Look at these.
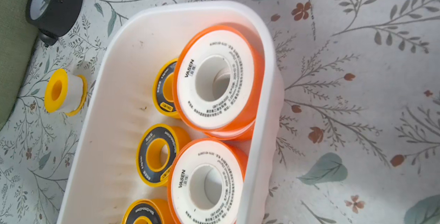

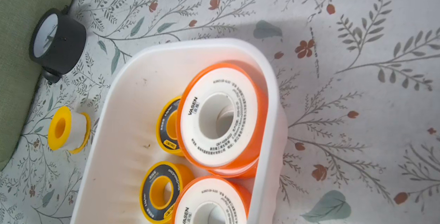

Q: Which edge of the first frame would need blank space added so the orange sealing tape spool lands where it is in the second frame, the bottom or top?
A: Top
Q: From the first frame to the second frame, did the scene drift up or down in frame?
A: Down
